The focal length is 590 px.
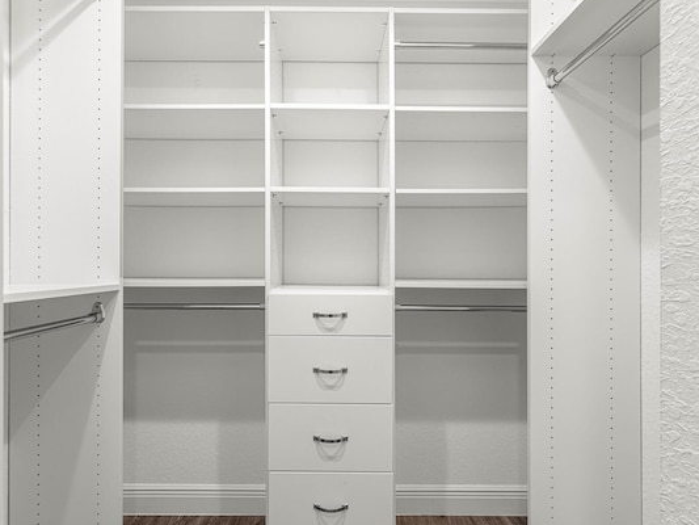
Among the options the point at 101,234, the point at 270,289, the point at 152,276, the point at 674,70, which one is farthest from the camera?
the point at 152,276

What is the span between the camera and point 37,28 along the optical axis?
176 cm

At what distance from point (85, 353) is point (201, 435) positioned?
0.97 metres

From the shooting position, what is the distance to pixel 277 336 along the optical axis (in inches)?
81.9

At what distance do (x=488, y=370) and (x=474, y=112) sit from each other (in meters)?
1.12

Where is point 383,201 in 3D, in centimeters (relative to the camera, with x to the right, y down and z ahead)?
(13, -24, 230)

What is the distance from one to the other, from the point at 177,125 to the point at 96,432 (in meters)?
1.22

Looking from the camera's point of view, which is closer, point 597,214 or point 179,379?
point 597,214

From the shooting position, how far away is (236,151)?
2.58 metres

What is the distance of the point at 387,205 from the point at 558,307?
704 millimetres

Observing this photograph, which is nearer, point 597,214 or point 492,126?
point 597,214

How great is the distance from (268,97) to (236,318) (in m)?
0.98

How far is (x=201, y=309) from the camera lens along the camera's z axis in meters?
2.40

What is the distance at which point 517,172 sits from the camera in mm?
2607

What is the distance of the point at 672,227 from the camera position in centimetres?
65

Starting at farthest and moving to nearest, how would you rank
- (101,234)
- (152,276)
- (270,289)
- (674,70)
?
(152,276) → (270,289) → (101,234) → (674,70)

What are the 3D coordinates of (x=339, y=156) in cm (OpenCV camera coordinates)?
(-5, -47, 260)

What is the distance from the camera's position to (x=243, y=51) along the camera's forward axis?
8.11 feet

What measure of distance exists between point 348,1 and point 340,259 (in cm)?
110

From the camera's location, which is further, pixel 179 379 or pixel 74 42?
pixel 179 379

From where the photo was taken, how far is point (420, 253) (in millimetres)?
2602

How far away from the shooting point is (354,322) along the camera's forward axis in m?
2.08

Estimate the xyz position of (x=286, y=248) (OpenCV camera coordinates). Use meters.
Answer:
(-0.28, -0.06, 2.59)
